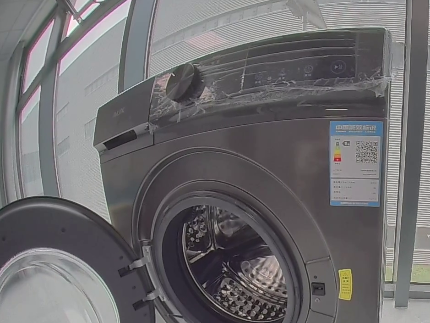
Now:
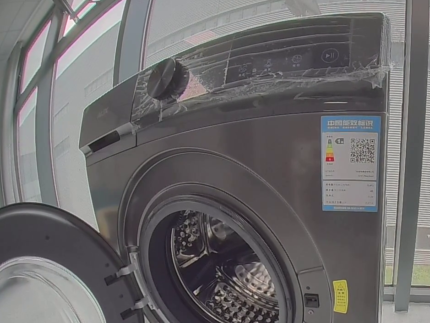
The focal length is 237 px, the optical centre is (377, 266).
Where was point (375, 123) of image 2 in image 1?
[378, 128]
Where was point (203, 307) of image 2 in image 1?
[211, 299]
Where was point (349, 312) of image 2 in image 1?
[353, 299]
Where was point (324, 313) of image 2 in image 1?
[329, 301]
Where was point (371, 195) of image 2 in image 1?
[374, 191]
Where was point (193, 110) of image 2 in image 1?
[210, 112]
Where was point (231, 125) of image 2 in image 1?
[247, 127]
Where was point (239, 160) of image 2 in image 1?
[254, 159]
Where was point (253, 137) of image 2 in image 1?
[267, 139]
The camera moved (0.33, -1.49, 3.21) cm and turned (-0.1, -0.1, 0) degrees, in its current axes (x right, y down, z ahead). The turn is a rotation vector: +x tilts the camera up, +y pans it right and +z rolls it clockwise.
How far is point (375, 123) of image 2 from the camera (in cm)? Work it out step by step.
In image 1: (378, 128)
Lens distortion: too large to triangulate
Depth by eye ≈ 23.5 cm
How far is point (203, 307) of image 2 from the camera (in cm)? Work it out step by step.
In image 1: (211, 299)
Lens distortion: too large to triangulate
Depth by eye ≈ 46.7 cm
